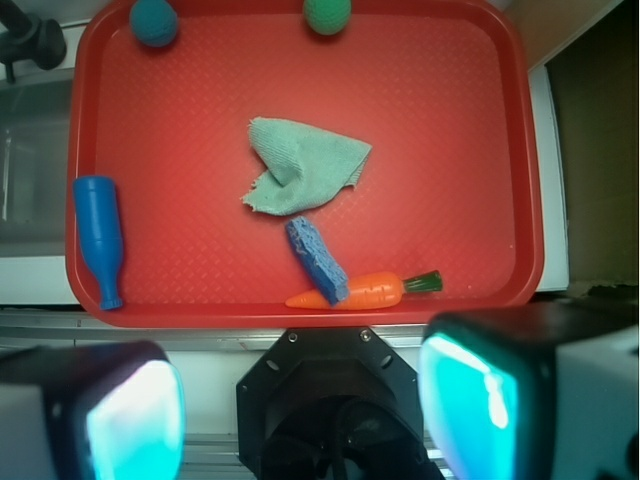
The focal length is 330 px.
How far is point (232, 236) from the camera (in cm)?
28.7
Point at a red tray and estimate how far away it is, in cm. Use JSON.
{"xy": [499, 150], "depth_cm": 29.3}
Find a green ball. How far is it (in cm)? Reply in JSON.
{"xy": [328, 15], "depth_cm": 27.2}
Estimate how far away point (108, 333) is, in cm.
28.8
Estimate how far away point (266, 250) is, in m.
0.29
